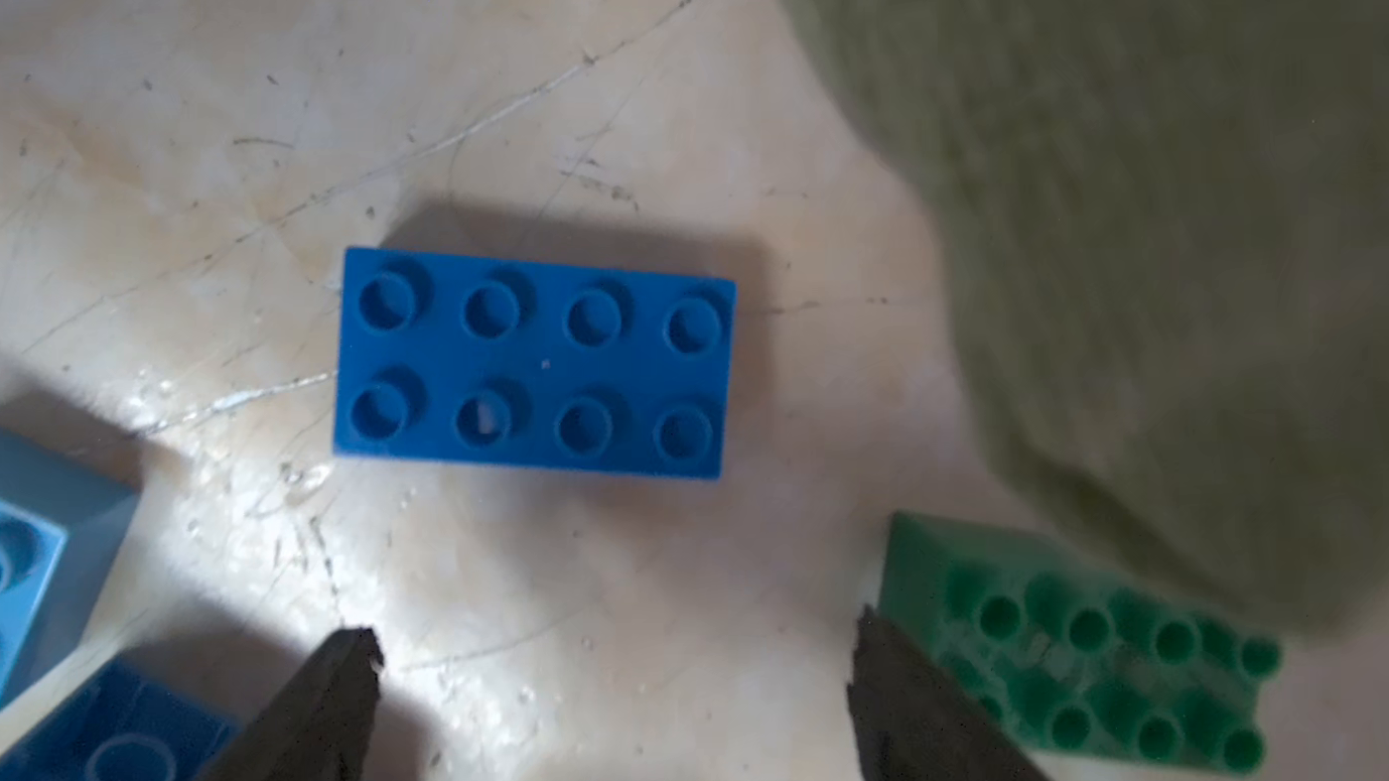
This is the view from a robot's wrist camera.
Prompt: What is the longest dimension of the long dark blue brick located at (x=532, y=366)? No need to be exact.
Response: 65 mm

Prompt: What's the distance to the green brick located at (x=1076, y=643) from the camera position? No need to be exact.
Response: 119 mm

